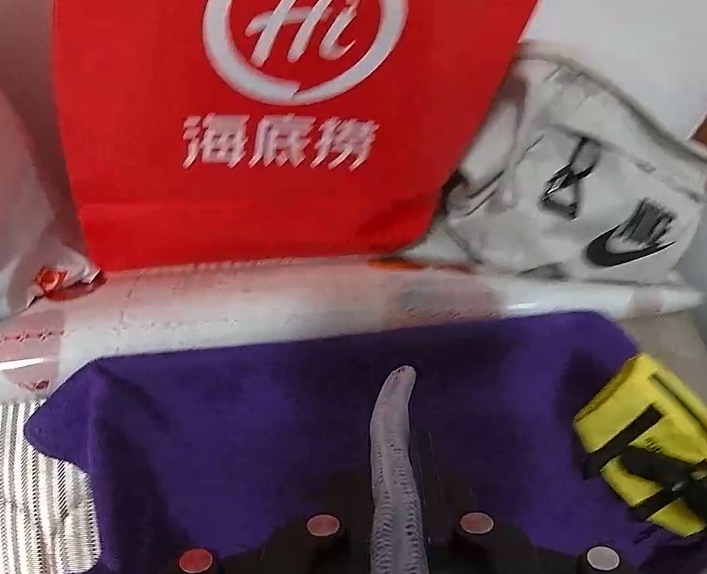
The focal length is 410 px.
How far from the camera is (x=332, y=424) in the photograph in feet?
0.636

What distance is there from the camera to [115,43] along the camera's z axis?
0.128m

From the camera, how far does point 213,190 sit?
0.204m

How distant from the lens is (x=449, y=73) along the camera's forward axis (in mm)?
186

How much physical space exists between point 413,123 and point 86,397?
0.204 meters

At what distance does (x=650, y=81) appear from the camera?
349mm

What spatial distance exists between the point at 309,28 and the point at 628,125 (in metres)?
0.249

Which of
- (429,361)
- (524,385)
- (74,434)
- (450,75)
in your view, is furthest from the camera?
(524,385)

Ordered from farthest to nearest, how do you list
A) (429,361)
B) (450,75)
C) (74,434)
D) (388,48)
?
(429,361), (450,75), (388,48), (74,434)

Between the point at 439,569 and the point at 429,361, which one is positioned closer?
the point at 439,569

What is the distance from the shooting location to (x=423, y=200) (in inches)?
10.08

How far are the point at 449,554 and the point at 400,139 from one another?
0.198 meters

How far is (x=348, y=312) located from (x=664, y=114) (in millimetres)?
520

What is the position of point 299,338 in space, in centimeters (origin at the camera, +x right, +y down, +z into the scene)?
(-2.6, 2.4, 18.9)

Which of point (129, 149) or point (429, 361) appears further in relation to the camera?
point (429, 361)

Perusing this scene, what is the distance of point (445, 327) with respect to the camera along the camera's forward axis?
0.718 feet

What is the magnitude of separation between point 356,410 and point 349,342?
3.6 cm

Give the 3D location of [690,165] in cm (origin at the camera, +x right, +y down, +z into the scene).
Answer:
(33.5, -14.1, 29.9)

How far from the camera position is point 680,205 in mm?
303

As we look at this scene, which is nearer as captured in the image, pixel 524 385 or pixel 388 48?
pixel 388 48

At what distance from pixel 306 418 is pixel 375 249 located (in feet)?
0.419

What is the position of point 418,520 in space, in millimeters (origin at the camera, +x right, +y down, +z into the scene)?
(13, 47, 72)

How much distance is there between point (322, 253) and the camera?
26.0cm
